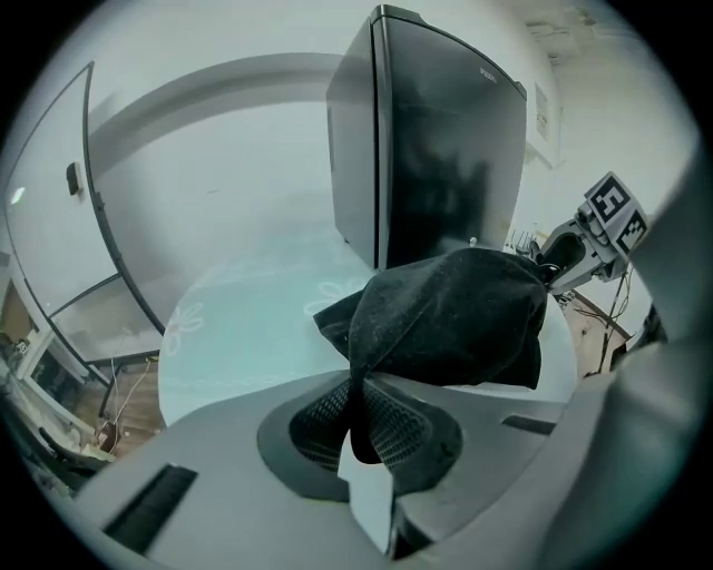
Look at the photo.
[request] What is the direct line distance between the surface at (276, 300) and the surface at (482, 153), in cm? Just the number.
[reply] 47.0
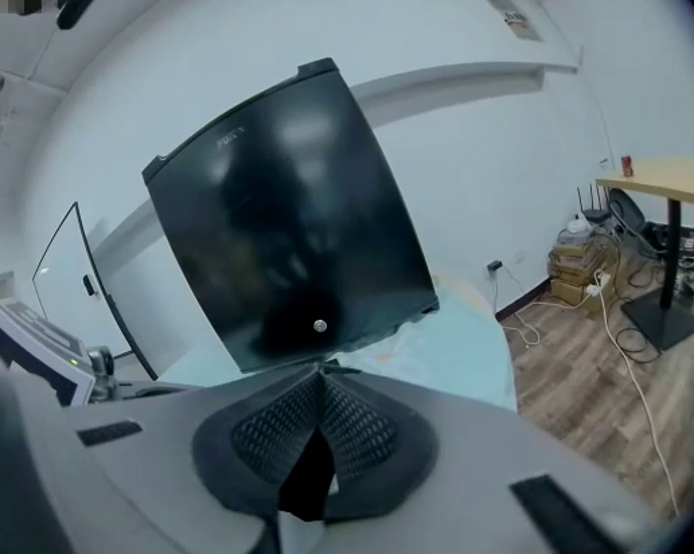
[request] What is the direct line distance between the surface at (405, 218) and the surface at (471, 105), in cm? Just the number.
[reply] 111.7
